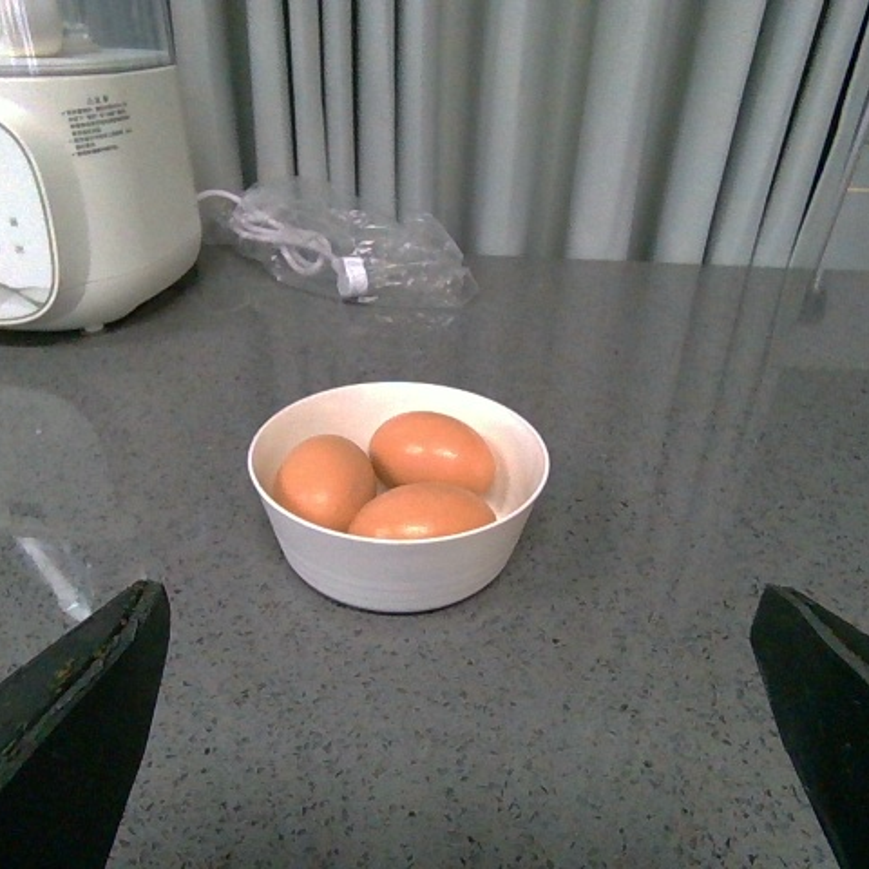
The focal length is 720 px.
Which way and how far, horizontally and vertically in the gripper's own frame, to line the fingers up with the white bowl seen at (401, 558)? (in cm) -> Left: 0.5cm, down: 8.6cm.
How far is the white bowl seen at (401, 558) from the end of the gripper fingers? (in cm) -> 14.4cm.
